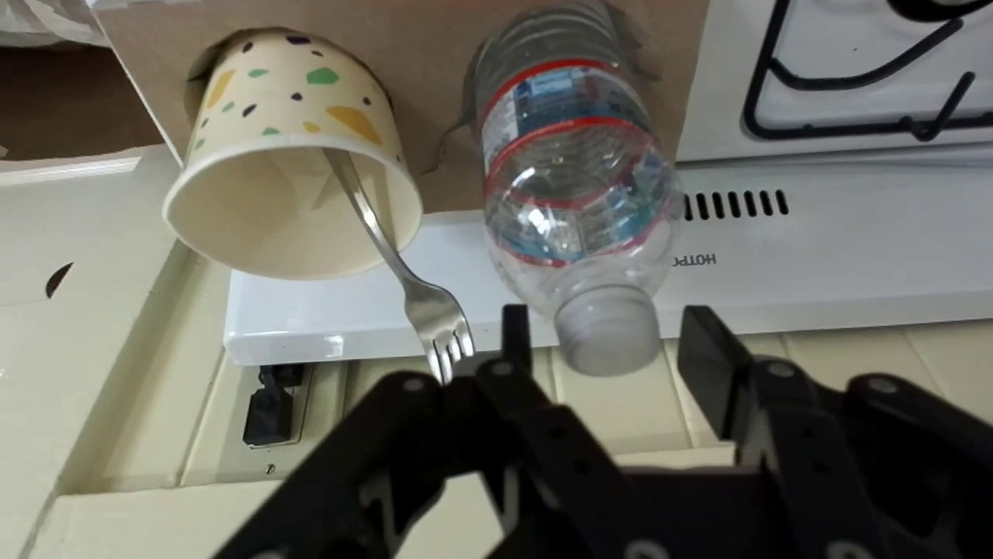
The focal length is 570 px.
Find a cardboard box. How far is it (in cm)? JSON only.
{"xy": [415, 37], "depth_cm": 21.2}
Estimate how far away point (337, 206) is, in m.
0.257
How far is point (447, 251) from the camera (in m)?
0.391
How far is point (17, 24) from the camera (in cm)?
45.0
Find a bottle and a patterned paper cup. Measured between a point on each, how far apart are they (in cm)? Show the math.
Bottle: at (580, 185), depth ≈ 16.3 cm
Patterned paper cup: at (260, 212), depth ≈ 24.1 cm
Gap across the image ≈ 12.4 cm
Depth gap = 24.1 - 16.3 = 7.8 cm
Distance = sqrt(gap across the image^2 + depth gap^2) = sqrt(12.4^2 + 7.8^2) = 14.6 cm
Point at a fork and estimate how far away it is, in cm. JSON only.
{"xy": [436, 315], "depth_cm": 24.2}
